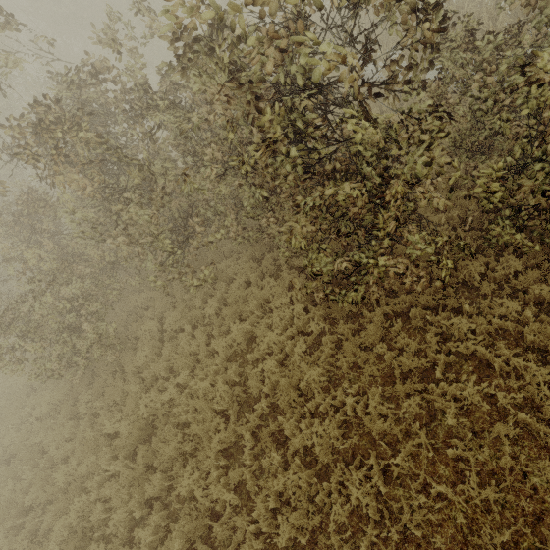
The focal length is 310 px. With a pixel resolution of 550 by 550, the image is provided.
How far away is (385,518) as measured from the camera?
5.30m

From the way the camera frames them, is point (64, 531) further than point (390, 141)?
Yes

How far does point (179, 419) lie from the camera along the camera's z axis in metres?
8.13

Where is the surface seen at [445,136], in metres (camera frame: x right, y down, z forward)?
(2.56, -2.09, 4.53)

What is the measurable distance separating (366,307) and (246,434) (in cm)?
392

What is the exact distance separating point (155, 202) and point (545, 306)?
8252 millimetres

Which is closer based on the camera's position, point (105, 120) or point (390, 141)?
point (390, 141)

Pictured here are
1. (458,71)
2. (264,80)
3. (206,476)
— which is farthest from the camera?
(206,476)

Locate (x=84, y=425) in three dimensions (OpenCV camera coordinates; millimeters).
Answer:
(-5585, 4421, 9691)

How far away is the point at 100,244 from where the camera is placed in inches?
399

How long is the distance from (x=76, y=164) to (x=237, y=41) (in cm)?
544

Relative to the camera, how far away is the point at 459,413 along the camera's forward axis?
5549mm

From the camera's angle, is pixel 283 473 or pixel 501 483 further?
pixel 283 473

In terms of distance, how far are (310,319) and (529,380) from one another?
13.9 feet

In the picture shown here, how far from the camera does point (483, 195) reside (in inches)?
168

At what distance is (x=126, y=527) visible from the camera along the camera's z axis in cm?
732

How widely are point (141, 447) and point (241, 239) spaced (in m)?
5.95

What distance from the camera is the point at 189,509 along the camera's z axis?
6.66 meters

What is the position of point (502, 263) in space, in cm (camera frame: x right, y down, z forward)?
(470, -24, 631)

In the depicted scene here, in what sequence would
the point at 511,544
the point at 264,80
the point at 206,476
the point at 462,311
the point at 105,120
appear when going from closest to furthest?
1. the point at 264,80
2. the point at 511,544
3. the point at 462,311
4. the point at 206,476
5. the point at 105,120

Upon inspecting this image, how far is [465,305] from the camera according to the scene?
20.4 feet

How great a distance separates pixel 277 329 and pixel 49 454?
7.88m

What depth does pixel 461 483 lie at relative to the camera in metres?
5.06
